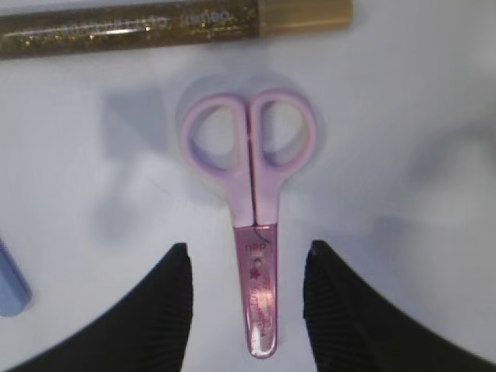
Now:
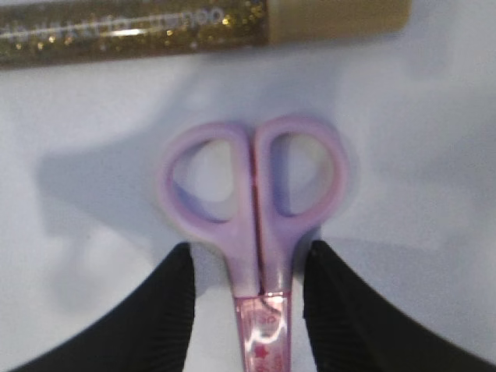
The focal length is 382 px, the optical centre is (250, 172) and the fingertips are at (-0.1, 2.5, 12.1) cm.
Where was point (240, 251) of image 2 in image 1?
[238, 191]
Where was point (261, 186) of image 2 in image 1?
[255, 142]
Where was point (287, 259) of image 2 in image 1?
[274, 198]
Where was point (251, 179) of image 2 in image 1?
[247, 137]
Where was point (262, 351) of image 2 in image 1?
[255, 273]
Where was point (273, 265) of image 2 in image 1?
[264, 203]
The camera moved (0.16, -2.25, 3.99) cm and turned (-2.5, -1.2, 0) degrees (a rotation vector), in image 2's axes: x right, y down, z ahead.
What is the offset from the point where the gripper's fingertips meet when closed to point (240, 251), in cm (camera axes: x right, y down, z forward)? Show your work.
Match in image 1: (238, 191)
Lens distortion: small
Without the rotation = (238, 191) rotated by (2.5, 1.2, 0) degrees = (246, 174)
Disparity in y = 174 - 251 = -77 px
Pixels from centre = 174 - 172 = 2 px
Depth = (focal length * move down - pixels from centre * move ahead) / disparity = (382 * (-2.25) - 2 * 3.99) / (-77) = (-859.5 - 7.98) / (-77) = -867.48 / (-77) = 11.3 cm
Right of the camera = (x - centre x) * depth / focal length = (240 - 250) * 11.3 / 382 = -0.3 cm
Down from the camera = (y - centre y) * depth / focal length = (251 - 172) * 11.3 / 382 = 2.3 cm
Offset = (right, down, depth) - fingertips = (-0.3, 2.3, 11.3) - (-0.1, 2.5, 12.1) = (-0.2, -0.2, -0.8) cm
Would the fingertips close on that exact spot? yes
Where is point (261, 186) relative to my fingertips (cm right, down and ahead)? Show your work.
Match in image 1: (255, 142)
Lens distortion: small
Without the rotation = (255, 142) rotated by (2.5, 1.2, 0) degrees = (263, 125)
Disparity in y = 125 - 186 = -61 px
Pixels from centre = 125 - 172 = -47 px
Depth = (focal length * move down - pixels from centre * move ahead) / disparity = (382 * (-2.25) - (-47) * 3.99) / (-61) = (-859.5 - (-187.53)) / (-61) = -671.97 / (-61) = 11.0 cm
Right of the camera = (x - centre x) * depth / focal length = (261 - 250) * 11.0 / 382 = 0.3 cm
Down from the camera = (y - centre y) * depth / focal length = (186 - 172) * 11.0 / 382 = 0.4 cm
Offset = (right, down, depth) - fingertips = (0.3, 0.4, 11.0) - (-0.1, 2.5, 12.1) = (0.4, -2.1, -1.1) cm
Would the fingertips close on that exact spot? no
